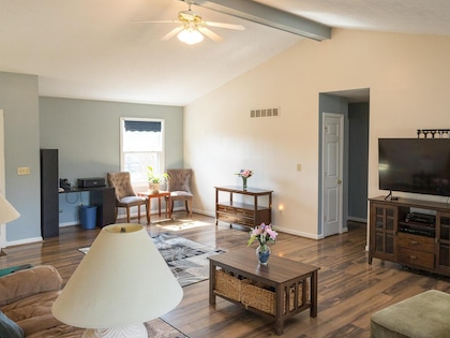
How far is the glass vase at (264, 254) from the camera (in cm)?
362.4
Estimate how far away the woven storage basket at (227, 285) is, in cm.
373.0
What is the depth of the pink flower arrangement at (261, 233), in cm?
358.2
